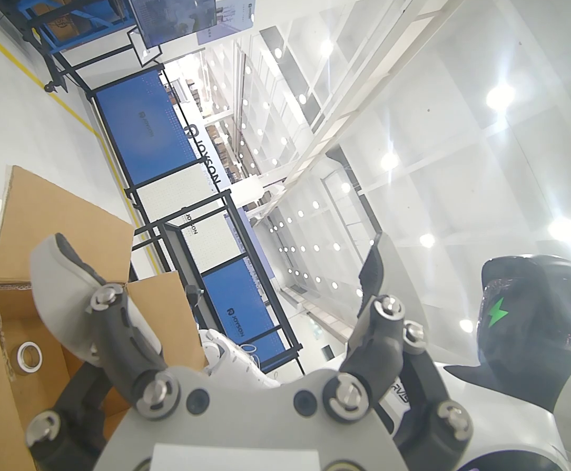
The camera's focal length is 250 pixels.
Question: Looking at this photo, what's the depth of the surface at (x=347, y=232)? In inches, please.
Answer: 234.7

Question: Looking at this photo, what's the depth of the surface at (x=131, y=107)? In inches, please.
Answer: 118.5

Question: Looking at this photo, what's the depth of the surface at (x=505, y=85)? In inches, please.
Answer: 145.2

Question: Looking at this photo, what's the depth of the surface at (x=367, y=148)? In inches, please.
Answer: 207.3

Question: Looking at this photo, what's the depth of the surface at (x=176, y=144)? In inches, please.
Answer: 124.1

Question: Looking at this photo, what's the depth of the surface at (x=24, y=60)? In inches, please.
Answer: 64.0

